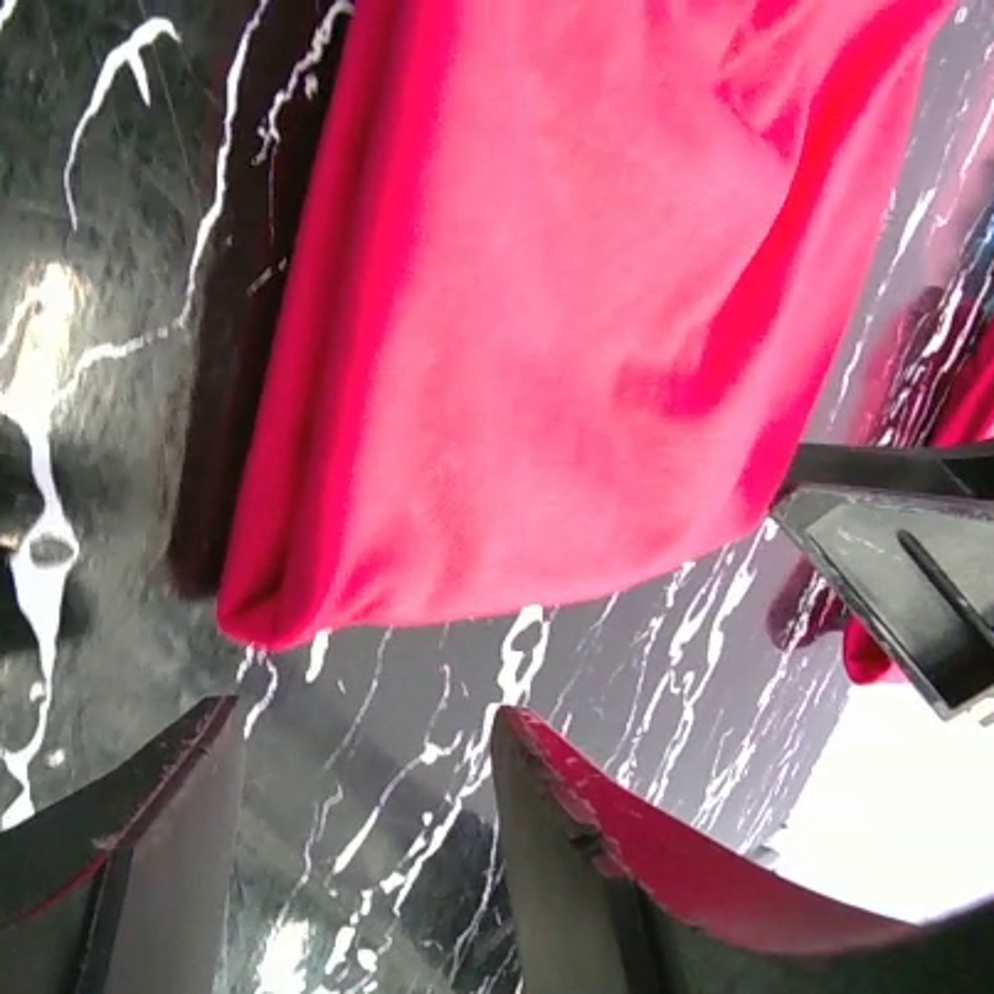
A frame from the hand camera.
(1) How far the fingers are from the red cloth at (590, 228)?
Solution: 4.3in.
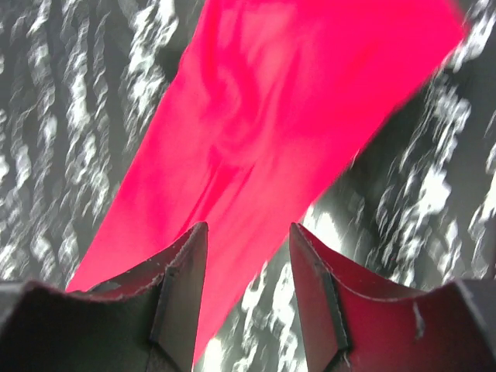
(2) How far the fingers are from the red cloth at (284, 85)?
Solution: 8.6in.
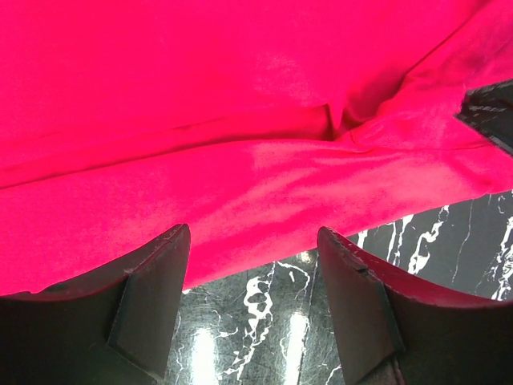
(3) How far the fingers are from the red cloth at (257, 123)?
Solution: 3.9in.
